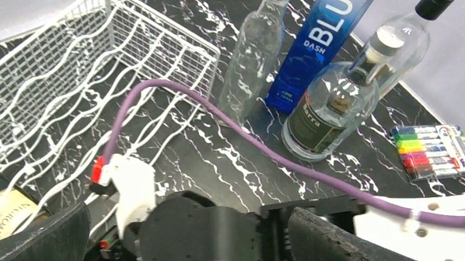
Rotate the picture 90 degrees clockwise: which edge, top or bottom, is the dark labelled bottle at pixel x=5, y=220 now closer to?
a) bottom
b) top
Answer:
b
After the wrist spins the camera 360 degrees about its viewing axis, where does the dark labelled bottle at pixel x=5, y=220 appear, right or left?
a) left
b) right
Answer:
a
